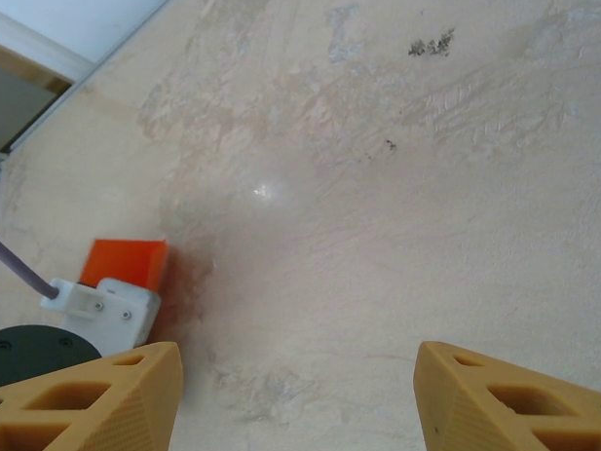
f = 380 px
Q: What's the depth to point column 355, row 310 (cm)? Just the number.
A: 25.8
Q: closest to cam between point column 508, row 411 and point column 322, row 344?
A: point column 508, row 411
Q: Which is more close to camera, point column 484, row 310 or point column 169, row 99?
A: point column 484, row 310
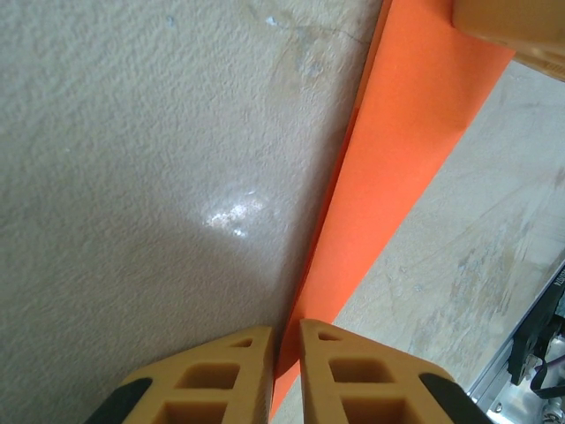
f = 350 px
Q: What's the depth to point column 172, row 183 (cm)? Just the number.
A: 6.4
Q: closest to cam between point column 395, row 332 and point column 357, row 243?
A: point column 357, row 243
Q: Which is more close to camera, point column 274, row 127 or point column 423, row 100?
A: point column 274, row 127
